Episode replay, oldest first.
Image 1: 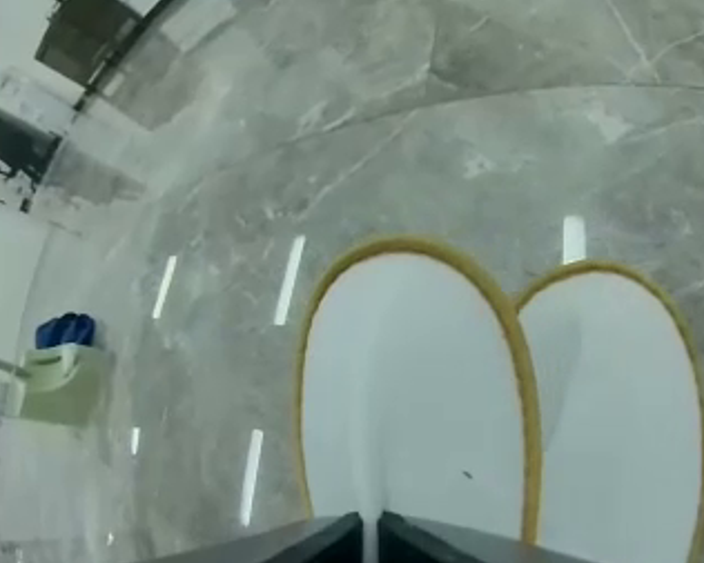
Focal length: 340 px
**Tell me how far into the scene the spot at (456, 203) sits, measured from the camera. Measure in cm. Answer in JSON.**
{"value_cm": 22.4}

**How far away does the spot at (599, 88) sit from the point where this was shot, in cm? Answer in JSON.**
{"value_cm": 20.0}

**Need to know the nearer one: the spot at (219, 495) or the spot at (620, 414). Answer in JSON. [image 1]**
{"value": "spot at (620, 414)"}

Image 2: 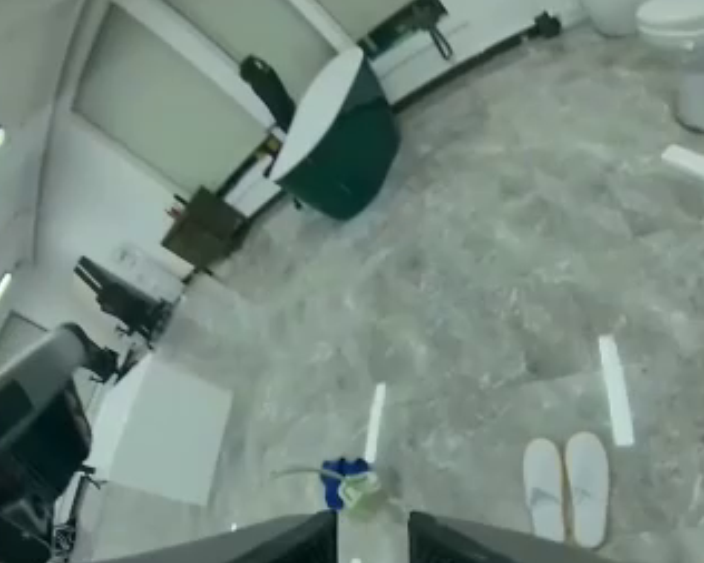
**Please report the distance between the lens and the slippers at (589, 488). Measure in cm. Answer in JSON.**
{"value_cm": 54.9}

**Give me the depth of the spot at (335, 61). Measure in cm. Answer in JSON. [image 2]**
{"value_cm": 250.7}

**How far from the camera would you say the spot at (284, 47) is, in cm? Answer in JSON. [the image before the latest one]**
{"value_cm": 48.0}

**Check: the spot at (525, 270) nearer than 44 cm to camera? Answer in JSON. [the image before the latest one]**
{"value": true}

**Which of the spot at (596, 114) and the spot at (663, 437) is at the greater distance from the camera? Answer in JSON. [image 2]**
{"value": "spot at (596, 114)"}

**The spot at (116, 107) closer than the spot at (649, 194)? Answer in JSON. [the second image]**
{"value": false}

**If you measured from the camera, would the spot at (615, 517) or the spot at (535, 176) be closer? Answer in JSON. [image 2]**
{"value": "spot at (615, 517)"}

